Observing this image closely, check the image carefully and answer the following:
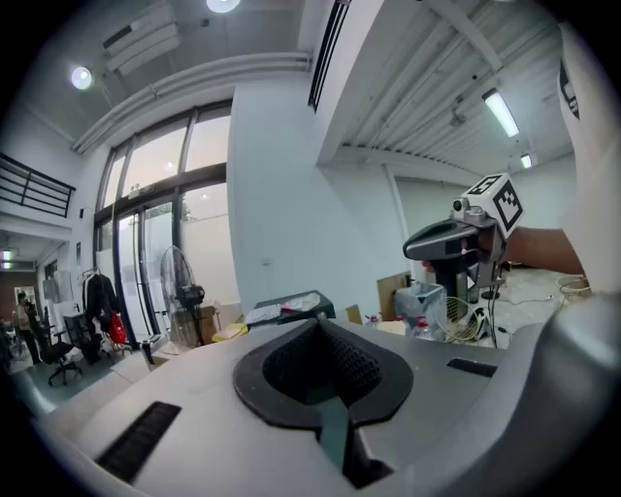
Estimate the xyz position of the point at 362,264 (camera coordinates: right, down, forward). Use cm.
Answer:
(63.3, 20.1, 187.5)

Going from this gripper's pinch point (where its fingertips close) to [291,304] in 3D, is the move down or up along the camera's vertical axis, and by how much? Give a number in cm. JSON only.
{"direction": "down", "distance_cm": 33.3}

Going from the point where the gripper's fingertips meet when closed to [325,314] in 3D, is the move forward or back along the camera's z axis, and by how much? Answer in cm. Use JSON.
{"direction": "forward", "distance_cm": 85.1}

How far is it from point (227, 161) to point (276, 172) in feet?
2.229

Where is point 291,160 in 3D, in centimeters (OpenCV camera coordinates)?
(-30.2, -118.1, 176.9)

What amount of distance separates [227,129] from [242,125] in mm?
590

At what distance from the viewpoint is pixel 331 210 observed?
1840mm

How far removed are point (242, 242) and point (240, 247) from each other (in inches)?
2.37

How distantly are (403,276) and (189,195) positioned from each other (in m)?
3.470

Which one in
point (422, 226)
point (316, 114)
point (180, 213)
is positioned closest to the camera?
point (316, 114)

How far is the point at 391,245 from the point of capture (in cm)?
200.3

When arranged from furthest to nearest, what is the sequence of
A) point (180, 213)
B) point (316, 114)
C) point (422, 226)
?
point (422, 226) > point (180, 213) > point (316, 114)

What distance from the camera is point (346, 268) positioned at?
5.993 feet

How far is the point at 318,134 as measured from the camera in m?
1.491

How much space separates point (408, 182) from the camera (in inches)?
92.12

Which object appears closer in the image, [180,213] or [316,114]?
[316,114]

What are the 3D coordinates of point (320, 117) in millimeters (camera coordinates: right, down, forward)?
(71, -1466, 1314)

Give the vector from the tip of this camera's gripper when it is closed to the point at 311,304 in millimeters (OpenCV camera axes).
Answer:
(-24, 332, 880)

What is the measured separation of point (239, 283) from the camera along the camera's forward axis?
60.92 inches

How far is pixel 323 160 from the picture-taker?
179.1 centimetres

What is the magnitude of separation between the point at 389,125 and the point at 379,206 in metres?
1.123

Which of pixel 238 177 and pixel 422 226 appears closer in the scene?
pixel 238 177

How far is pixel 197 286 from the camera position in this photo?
3.248 feet

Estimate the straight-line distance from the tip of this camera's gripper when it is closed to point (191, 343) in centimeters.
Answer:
161.8

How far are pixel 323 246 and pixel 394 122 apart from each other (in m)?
1.851

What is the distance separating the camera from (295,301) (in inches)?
39.33
